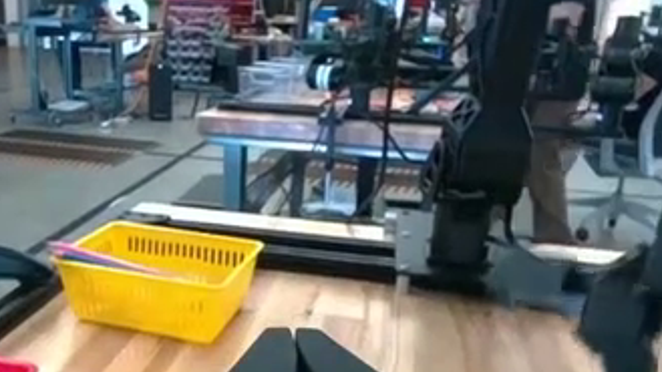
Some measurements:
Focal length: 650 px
How far is the point at [174, 214] from where the picture was taken?
[A] 755 millimetres [B] 1076 millimetres [C] 1534 millimetres [D] 530 millimetres
A
How much distance separates the camera from the point at [395, 260]?
[A] 671 millimetres [B] 477 millimetres
A
Pick the nearer of the point at [407, 246] and the point at [163, 252].
[A] the point at [407, 246] [B] the point at [163, 252]
B
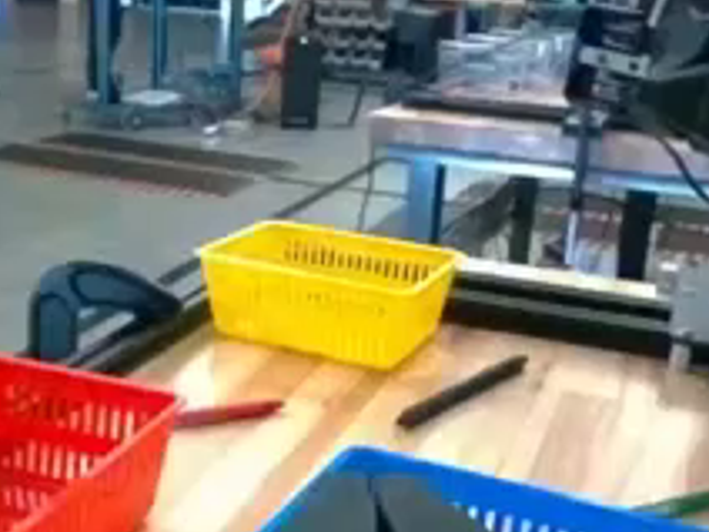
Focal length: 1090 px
How far is the point at [275, 336] from where the picture was taken?
[A] 1060 millimetres [B] 702 millimetres
B
How much distance separates the camera from the point at [687, 112]?
[A] 132 millimetres [B] 1279 millimetres [C] 281 millimetres [D] 600 millimetres
D
Pick the nearer of the point at [540, 61] and the point at [697, 393].
[A] the point at [697, 393] [B] the point at [540, 61]
A
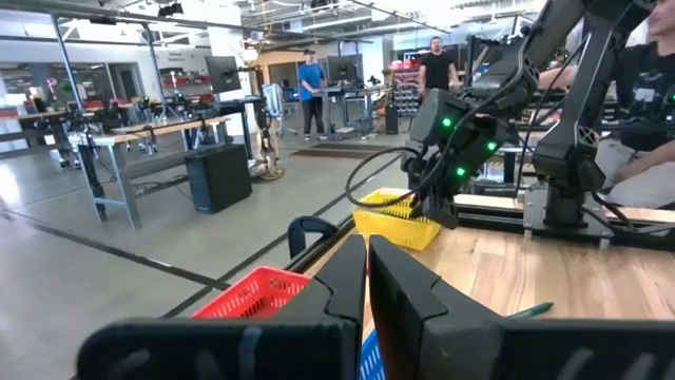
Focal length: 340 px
How far is the point at [274, 238] from where the picture was taken?
[A] 4331 millimetres [B] 2622 millimetres
B
How much distance separates the camera from the point at [256, 133]?
[A] 4301 millimetres [B] 3006 millimetres
A
Pick the nearer of the point at [316, 285] and the point at [289, 24].
[A] the point at [316, 285] [B] the point at [289, 24]
A
